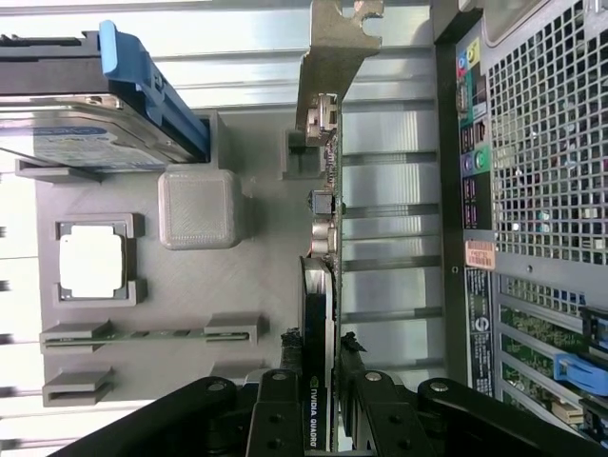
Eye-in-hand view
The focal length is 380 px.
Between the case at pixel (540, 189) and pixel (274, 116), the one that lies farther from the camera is pixel (274, 116).
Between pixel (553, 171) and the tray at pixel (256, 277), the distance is 19.5 cm.
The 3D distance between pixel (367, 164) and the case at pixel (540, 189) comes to 12.6 cm.
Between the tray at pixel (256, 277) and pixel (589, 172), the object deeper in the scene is the tray at pixel (256, 277).
